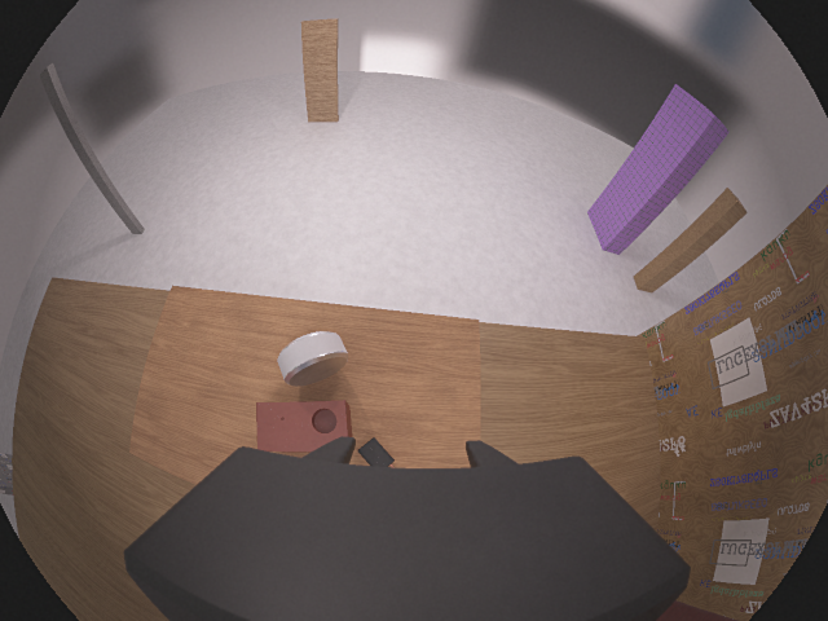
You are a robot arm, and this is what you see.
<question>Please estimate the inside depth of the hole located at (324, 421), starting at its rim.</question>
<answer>Approximately 14 millimeters.</answer>
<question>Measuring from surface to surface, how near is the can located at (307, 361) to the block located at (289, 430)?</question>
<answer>Approximately 23 millimeters.</answer>
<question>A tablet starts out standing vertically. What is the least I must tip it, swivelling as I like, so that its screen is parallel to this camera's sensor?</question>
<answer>Approximately 63°.</answer>
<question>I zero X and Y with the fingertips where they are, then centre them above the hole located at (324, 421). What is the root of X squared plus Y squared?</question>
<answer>Approximately 77 millimeters.</answer>
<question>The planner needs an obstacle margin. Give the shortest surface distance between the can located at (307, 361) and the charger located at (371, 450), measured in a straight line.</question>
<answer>Approximately 97 millimeters.</answer>
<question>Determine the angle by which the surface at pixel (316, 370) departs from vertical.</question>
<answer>Approximately 0°.</answer>
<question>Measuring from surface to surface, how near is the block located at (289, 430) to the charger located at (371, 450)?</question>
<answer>Approximately 6 millimeters.</answer>
